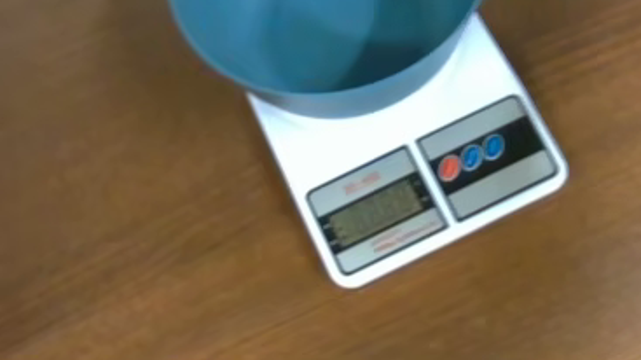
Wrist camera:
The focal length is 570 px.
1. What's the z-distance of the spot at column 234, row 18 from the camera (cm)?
35.2 cm.
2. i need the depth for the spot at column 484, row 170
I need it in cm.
32.9 cm.
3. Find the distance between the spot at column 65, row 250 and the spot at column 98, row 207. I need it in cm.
3.5 cm.
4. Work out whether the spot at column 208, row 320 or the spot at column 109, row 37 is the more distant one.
The spot at column 109, row 37.
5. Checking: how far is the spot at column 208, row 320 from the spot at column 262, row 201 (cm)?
8.0 cm.
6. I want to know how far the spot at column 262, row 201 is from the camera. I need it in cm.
36.7 cm.
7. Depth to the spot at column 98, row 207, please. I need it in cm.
38.8 cm.
